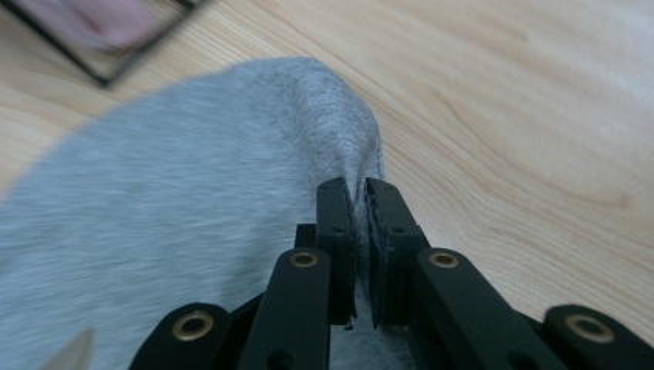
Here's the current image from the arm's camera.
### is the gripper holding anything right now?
Yes, it's pinching a fold of grey fabric.

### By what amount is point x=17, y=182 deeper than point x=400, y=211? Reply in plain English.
Looks like 5.9 cm.

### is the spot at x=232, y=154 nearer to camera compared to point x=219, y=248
no

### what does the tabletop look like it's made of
Light wood or wood-grain laminate

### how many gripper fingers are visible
Two

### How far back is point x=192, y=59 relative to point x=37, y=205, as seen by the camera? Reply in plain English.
Something like 3.2 cm.

